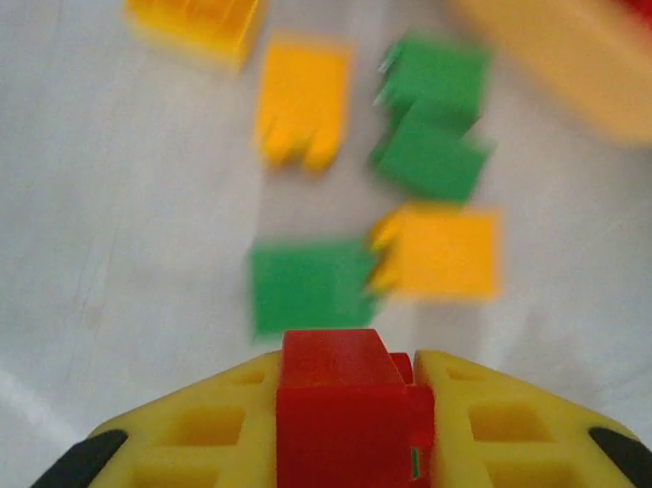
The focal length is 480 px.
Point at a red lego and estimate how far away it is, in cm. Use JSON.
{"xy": [353, 421], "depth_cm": 6.8}
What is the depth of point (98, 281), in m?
0.18
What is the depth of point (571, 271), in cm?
20.3
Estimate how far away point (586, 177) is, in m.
0.21
